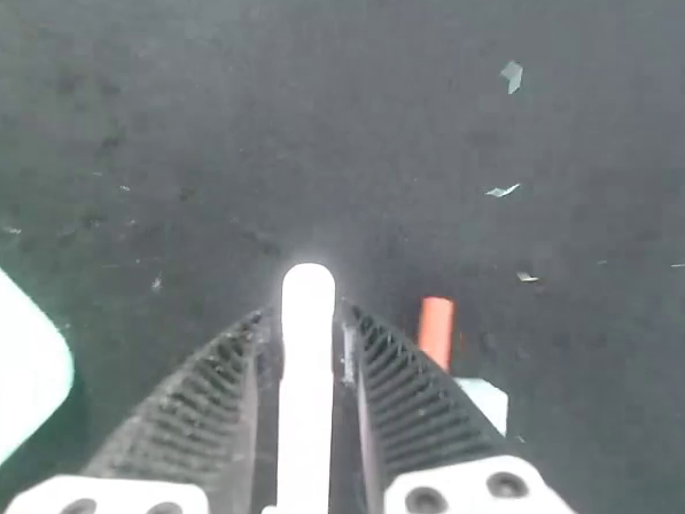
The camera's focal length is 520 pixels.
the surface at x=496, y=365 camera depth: 7.0 inches
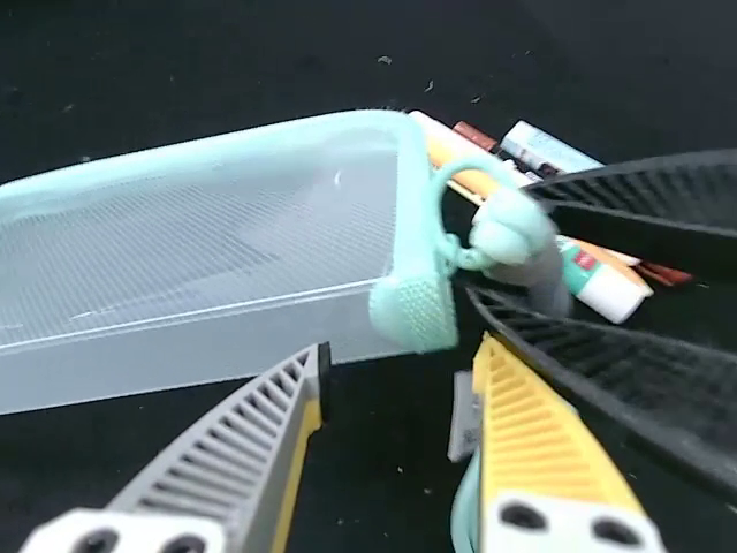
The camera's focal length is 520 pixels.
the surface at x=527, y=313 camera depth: 4.3 inches
